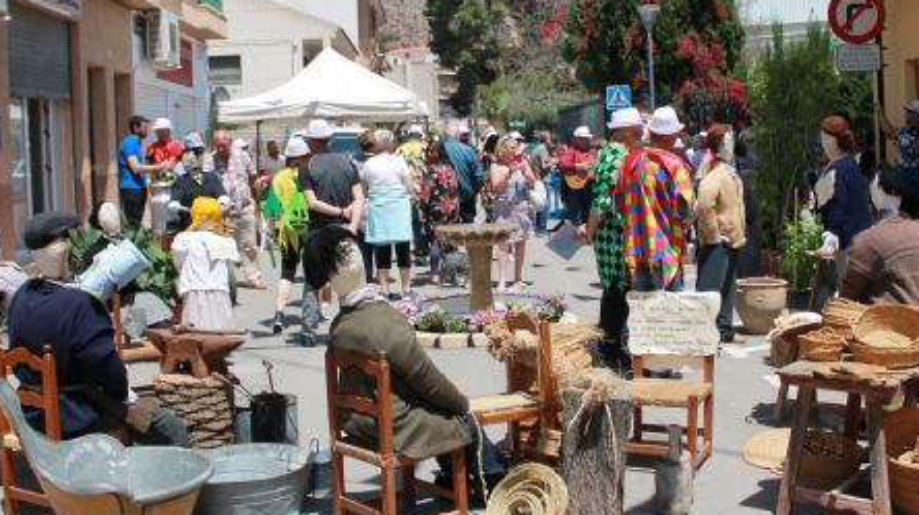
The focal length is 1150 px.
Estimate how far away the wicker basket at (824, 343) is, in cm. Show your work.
Edges: (798, 343), (845, 343)
Physical size ≈ 23.9 cm
Size in pixels = 845 - 798 = 47 px
Depth = focal length · physical size / size in pixels = 1150 · 23.9 / 47 = 584.8 cm
